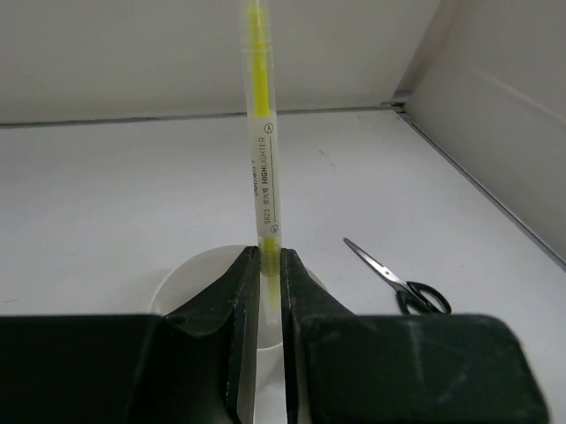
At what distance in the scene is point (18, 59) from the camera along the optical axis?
0.417 meters

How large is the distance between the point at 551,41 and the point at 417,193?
32.7 centimetres

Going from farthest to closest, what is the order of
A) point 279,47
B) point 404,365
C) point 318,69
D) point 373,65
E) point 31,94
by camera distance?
point 373,65 → point 318,69 → point 279,47 → point 31,94 → point 404,365

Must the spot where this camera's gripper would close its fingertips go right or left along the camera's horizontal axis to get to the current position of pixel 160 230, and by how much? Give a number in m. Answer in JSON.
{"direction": "left", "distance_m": 0.141}

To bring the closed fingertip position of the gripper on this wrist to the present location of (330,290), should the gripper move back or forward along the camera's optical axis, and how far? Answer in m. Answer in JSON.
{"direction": "forward", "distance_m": 0.255}

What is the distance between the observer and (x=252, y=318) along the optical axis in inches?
3.76

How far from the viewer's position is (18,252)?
34.7 centimetres

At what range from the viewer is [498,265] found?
0.503 meters

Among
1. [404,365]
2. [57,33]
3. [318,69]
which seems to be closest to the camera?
[404,365]

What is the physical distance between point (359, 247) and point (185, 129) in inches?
12.81

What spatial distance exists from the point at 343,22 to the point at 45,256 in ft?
1.807

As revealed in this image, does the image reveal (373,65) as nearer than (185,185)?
No

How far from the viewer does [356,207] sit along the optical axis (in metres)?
0.517

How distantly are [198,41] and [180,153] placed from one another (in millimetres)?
161

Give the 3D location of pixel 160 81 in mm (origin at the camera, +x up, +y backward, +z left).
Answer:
(202, -512, 186)

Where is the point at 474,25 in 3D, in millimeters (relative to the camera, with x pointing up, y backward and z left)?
(375, -669, -369)

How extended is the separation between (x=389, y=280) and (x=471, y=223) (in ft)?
0.731

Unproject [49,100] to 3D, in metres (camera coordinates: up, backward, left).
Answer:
(0.158, -0.464, 0.320)

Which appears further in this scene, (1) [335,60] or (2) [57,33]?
(1) [335,60]

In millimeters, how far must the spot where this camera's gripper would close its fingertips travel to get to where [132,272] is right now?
266

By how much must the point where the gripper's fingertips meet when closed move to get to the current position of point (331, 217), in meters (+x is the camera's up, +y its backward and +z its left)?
(0.015, -0.340, -0.070)

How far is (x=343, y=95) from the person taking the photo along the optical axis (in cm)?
70.0

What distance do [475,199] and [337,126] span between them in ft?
0.922

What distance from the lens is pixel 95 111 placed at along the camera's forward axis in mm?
502

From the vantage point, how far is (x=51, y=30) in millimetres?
410

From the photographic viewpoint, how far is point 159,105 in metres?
0.540

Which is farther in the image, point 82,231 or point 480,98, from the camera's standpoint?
point 480,98
